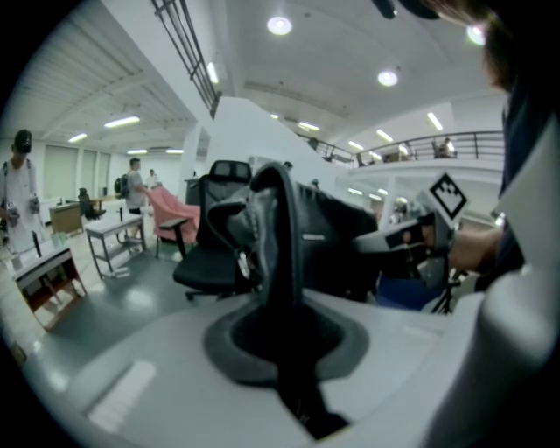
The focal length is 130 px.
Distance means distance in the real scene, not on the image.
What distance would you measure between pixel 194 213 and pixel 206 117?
244.0 cm

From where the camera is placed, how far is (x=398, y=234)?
12.3 cm

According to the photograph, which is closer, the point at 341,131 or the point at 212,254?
the point at 212,254

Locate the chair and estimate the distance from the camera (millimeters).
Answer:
(214, 262), 765 millimeters

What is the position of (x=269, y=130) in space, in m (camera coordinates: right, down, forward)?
(-0.316, -2.514, 3.097)

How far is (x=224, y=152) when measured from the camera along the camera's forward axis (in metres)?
2.977

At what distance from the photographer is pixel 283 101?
354.2 centimetres

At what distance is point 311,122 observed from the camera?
4137mm

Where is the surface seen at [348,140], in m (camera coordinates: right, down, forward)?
(2.669, -3.355, 4.411)

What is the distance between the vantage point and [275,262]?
95 millimetres

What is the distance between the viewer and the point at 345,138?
4383 mm

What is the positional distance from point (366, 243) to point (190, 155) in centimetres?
320.0

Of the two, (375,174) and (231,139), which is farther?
(375,174)

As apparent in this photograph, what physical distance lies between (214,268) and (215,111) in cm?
409.6

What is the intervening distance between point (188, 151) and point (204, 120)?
0.884 meters

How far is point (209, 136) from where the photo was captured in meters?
2.808

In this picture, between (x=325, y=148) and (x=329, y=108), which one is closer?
(x=329, y=108)

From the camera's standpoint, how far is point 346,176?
16.707 feet
